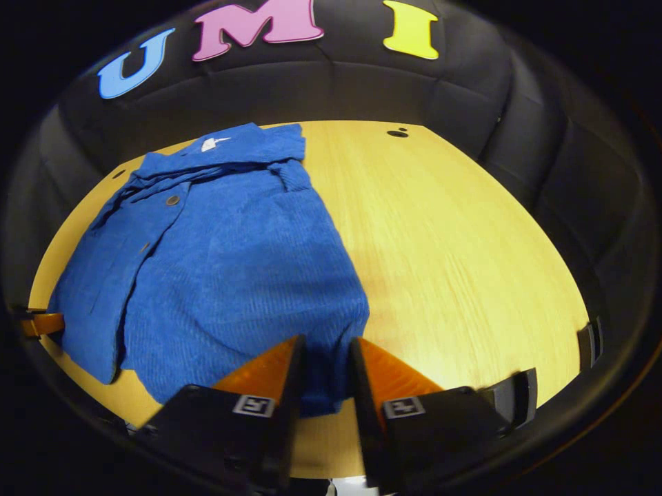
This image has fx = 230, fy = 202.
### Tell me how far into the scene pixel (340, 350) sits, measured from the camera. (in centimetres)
I'd estimate 13.4 centimetres.

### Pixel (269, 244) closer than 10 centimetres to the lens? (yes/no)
No

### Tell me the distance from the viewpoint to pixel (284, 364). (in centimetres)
About 9.9 centimetres from the camera.

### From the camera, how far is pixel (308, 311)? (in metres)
Maybe 0.154 metres.

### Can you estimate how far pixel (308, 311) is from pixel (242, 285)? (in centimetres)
I'd say 6.2 centimetres.

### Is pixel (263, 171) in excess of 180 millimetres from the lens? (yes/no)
Yes

